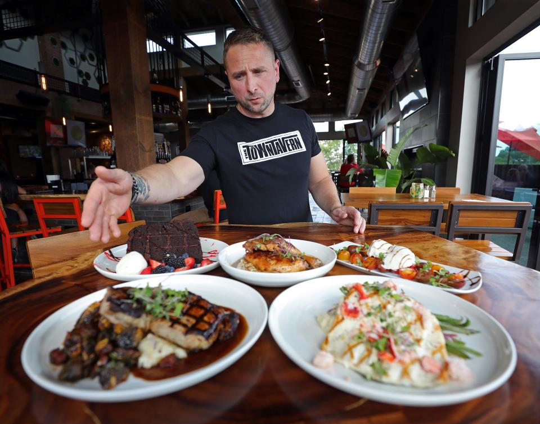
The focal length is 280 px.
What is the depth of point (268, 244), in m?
1.12
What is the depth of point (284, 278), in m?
0.92
